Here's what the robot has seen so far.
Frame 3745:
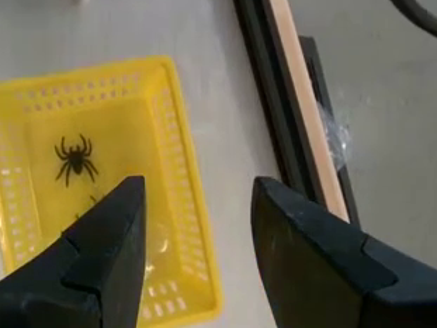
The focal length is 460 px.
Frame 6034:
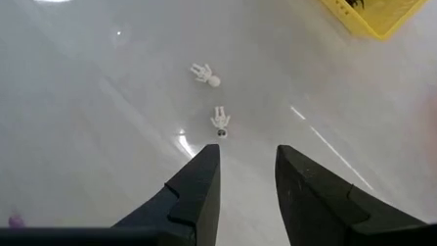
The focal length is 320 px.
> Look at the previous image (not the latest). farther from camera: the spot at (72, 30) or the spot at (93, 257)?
spot at (72, 30)
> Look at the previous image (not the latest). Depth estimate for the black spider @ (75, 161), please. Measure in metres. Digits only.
0.295
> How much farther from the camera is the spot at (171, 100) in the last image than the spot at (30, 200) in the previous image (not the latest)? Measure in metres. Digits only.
0.063
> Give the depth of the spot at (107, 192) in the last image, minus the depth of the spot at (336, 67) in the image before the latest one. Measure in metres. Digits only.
-0.941
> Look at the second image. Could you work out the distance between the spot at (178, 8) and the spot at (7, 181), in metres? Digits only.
0.267
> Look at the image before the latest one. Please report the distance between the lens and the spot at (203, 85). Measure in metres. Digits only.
0.326
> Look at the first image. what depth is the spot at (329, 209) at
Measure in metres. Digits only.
0.334
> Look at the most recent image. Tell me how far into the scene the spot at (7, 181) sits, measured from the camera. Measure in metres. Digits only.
0.355
